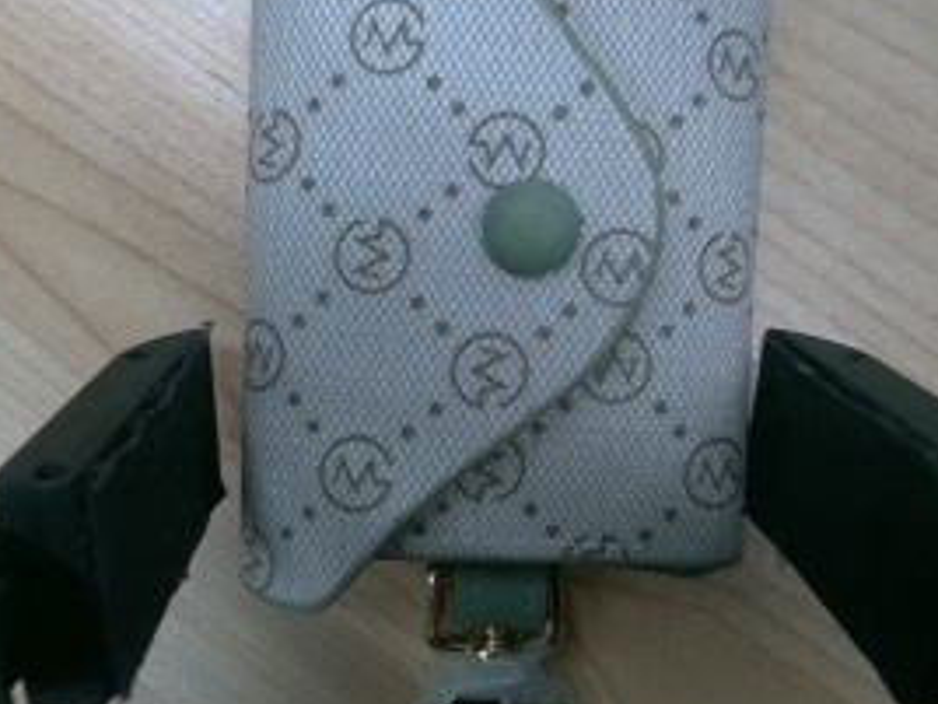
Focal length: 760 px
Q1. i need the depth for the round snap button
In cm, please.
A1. 8.2 centimetres

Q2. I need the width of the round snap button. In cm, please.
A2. 1.0 centimetres

